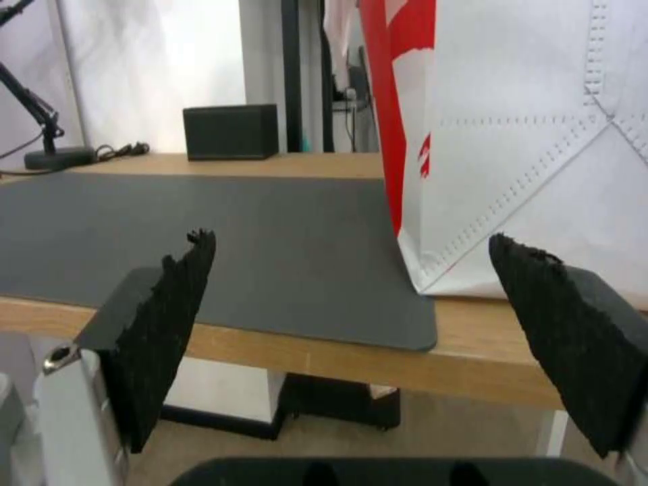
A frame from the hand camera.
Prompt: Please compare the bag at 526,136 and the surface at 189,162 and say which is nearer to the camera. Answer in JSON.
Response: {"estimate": "bag at 526,136"}

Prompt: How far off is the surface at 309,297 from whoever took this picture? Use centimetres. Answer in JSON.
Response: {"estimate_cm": 26.8}

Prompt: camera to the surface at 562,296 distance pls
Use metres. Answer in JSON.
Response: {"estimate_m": 0.091}

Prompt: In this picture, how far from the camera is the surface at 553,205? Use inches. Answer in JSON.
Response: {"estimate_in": 8.4}

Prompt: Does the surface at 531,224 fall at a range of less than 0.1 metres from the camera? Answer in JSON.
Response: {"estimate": false}

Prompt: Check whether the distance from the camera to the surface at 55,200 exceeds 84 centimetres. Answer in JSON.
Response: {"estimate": false}

